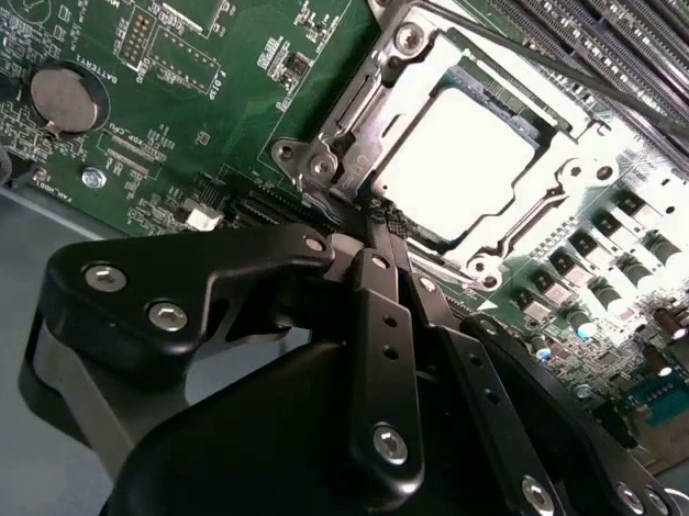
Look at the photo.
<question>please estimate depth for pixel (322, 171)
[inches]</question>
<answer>5.7 in</answer>
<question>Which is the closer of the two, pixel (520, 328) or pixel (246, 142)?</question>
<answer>pixel (246, 142)</answer>
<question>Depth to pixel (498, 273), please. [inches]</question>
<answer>6.7 in</answer>
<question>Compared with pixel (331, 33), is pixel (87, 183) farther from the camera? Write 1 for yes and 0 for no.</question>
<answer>1</answer>
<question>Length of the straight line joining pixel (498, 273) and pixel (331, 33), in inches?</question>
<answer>4.2 in</answer>
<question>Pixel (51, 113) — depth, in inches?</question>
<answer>5.4 in</answer>
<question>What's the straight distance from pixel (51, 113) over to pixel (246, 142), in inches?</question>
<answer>2.4 in</answer>
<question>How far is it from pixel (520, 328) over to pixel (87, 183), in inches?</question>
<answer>7.1 in</answer>
